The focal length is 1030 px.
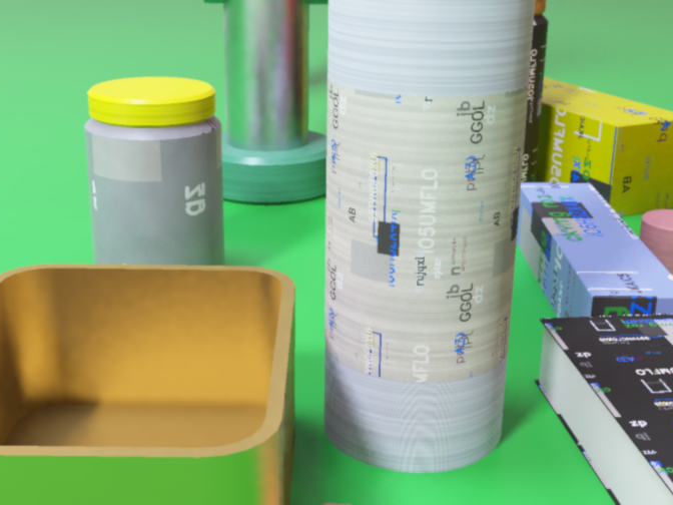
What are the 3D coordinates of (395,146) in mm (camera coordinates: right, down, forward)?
(21, -37, 363)

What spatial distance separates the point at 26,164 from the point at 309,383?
445 millimetres

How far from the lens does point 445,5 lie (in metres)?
0.344

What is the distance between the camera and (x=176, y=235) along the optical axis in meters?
0.551

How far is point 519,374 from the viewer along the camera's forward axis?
0.488m

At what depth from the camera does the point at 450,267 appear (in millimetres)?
377

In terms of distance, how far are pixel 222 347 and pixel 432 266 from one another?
0.110 m

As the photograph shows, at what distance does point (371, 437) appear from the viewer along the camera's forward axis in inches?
15.98

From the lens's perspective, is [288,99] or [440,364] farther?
[288,99]

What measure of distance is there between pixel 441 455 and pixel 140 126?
23.9cm

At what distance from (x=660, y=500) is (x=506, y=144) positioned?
13.5 cm

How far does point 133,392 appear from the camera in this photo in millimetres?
446

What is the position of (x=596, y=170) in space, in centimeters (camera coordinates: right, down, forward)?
(18.3, -5.7, 71.9)

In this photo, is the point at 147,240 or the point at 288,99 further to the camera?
the point at 288,99

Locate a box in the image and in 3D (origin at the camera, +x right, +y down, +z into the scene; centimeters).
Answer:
[591, 256], at (13.2, 0.2, 53.2)

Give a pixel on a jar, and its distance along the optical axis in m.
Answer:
[155,172], 0.536 m

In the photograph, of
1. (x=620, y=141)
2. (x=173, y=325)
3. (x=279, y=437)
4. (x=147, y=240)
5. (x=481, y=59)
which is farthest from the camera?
(x=620, y=141)

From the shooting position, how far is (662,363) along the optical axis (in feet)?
1.404

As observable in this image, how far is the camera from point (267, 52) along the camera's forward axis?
0.716 m
